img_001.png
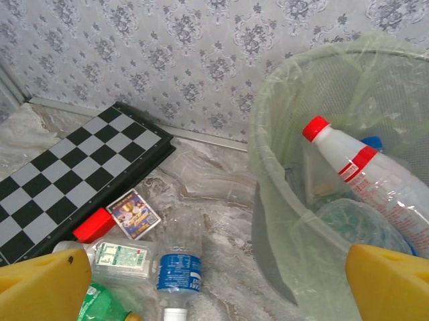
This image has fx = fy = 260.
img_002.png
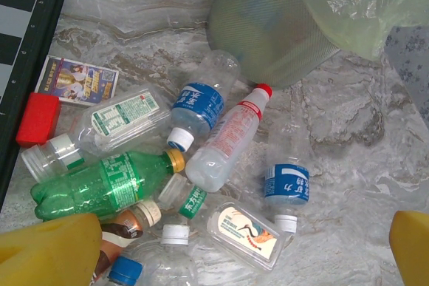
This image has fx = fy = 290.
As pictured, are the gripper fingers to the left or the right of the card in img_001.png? Right
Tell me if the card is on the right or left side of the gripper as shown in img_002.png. Left
